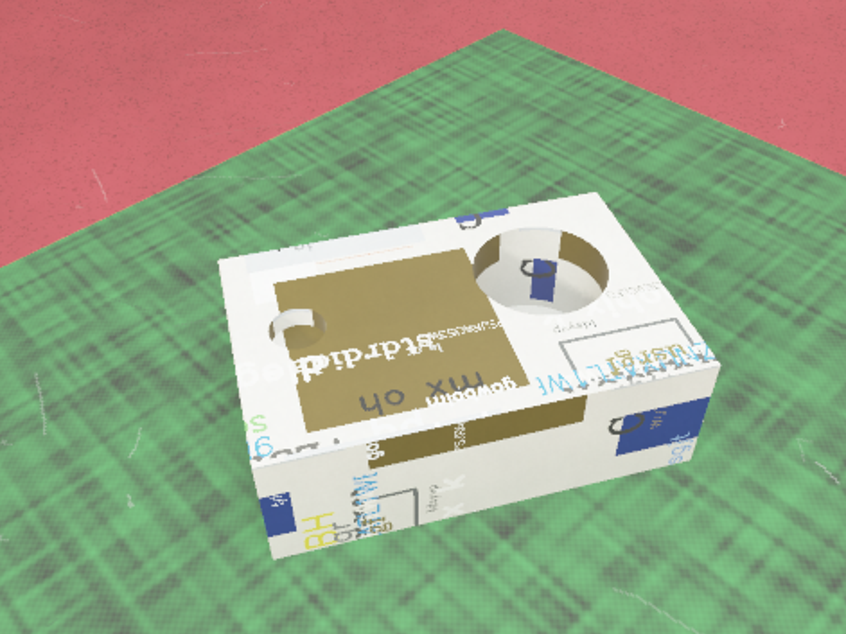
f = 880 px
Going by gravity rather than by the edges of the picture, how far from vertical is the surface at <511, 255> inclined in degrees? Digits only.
0

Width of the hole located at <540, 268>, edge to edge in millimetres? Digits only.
38

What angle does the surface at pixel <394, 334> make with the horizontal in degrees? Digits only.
0

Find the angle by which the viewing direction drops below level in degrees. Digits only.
44

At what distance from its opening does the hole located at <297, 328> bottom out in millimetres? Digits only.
6

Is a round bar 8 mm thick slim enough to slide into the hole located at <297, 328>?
Yes

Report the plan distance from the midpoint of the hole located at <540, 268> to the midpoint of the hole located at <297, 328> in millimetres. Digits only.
71

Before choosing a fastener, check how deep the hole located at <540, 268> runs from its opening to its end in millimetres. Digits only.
32

